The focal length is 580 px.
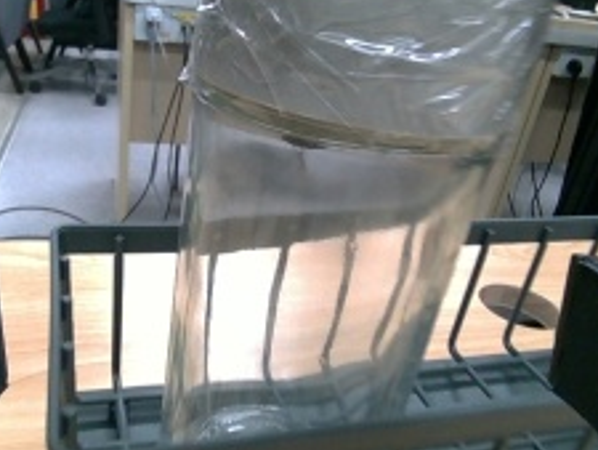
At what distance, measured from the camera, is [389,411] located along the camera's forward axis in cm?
12.5

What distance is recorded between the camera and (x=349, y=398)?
0.12 meters

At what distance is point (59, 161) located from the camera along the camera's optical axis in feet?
6.88

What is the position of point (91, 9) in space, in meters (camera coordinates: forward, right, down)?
(2.864, -1.065, -1.107)

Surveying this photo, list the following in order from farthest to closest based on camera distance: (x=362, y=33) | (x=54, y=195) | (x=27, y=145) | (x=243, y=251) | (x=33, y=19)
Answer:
1. (x=33, y=19)
2. (x=27, y=145)
3. (x=54, y=195)
4. (x=243, y=251)
5. (x=362, y=33)

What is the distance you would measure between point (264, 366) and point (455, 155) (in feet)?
0.17

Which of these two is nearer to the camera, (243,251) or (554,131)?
(243,251)

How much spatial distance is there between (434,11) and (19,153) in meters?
2.31

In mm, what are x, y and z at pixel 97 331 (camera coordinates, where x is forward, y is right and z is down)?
(283, -103, 54)

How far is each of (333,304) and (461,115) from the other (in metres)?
0.04

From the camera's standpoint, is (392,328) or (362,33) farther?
(392,328)

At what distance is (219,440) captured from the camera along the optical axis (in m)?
0.10

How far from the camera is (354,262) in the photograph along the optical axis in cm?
10.4

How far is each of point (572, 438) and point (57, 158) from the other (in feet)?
7.11

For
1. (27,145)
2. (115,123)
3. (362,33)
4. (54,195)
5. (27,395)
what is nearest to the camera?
(362,33)

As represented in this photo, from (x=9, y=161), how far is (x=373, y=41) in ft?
7.30

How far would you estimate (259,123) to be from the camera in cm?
9.6

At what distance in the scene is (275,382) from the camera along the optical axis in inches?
4.50

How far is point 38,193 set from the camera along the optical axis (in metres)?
1.82

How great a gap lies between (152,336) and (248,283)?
19.5 cm

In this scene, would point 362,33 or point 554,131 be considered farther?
point 554,131

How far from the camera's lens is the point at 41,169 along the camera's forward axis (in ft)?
6.57

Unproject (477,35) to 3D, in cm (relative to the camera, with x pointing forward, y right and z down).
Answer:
(9.2, 2.6, -2.9)
